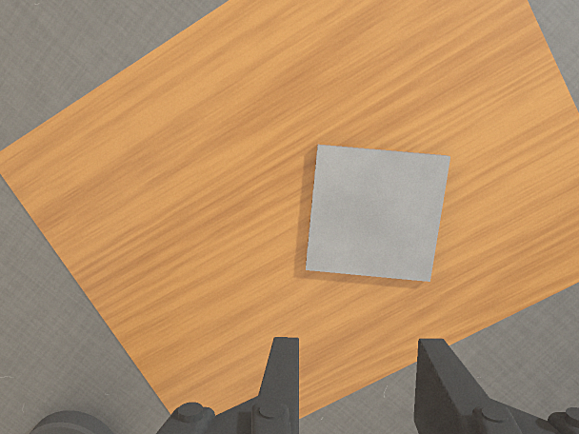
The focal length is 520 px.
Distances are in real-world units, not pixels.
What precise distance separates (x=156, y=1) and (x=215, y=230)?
0.185 meters

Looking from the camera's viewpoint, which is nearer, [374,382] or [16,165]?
[16,165]

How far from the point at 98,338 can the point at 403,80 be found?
1.128 ft

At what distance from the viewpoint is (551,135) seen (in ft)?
1.369

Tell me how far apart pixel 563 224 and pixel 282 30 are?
274 millimetres

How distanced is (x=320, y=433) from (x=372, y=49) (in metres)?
0.341

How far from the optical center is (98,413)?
0.487 m

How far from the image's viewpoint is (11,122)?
1.406 feet

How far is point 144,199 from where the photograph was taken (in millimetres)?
438

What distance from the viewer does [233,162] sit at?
1.408 ft

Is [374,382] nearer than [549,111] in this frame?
No

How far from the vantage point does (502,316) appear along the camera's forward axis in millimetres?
452

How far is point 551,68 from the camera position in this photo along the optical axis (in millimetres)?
406

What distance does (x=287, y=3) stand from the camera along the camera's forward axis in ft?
1.317

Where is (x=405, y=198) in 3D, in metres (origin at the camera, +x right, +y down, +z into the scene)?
(0.093, -0.015, 0.423)

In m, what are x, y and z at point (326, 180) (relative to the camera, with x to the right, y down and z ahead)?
(0.029, -0.029, 0.422)

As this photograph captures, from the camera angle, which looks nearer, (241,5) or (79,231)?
(241,5)
